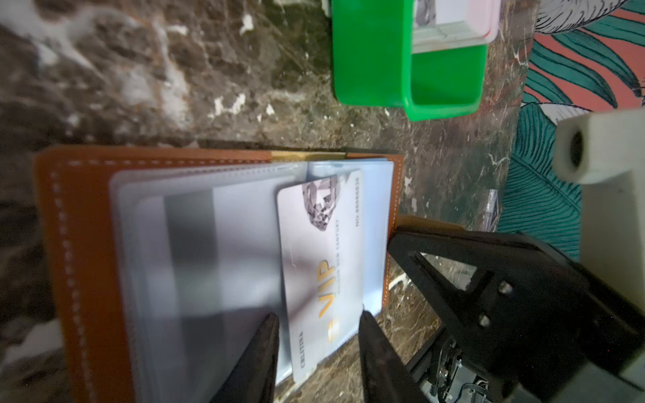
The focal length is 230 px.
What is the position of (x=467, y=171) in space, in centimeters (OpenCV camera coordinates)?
(18.8, -2.6, 28.0)

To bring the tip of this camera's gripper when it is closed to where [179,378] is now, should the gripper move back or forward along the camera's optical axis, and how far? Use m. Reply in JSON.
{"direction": "back", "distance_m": 0.021}

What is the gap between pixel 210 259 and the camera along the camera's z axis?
0.07m

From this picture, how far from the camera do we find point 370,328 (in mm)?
81

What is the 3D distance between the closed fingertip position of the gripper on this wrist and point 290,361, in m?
0.03

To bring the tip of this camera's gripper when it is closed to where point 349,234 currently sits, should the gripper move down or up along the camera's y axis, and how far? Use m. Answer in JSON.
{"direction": "up", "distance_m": 0.031}

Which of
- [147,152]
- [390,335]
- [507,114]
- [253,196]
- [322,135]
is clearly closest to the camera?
[147,152]

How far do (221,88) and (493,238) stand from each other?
16.8cm

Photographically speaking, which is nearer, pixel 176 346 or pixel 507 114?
pixel 176 346

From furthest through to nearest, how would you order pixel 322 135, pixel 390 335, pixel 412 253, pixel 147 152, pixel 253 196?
pixel 390 335, pixel 412 253, pixel 322 135, pixel 253 196, pixel 147 152

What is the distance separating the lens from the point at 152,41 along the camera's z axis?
0.06 meters

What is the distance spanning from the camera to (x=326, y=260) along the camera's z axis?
0.361ft

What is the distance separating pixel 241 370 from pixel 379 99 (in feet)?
0.31

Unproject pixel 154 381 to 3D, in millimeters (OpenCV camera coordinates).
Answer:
(-48, 53, 68)

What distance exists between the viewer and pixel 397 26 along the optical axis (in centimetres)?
7.1

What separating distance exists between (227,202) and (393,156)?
4.34 inches

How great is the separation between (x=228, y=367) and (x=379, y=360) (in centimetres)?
5.6

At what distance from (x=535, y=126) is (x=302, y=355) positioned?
0.67m

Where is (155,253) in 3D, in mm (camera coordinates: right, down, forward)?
(-45, 15, 64)

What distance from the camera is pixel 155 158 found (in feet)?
0.20

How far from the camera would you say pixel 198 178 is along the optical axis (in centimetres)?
6.9

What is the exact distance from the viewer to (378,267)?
14.9 centimetres

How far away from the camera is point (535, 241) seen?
13.7 centimetres

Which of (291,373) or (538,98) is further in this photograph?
(538,98)

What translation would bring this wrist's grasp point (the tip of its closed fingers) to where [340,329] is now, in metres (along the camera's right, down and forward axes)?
(0.015, 0.021, 0.034)

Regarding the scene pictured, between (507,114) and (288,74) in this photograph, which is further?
(507,114)
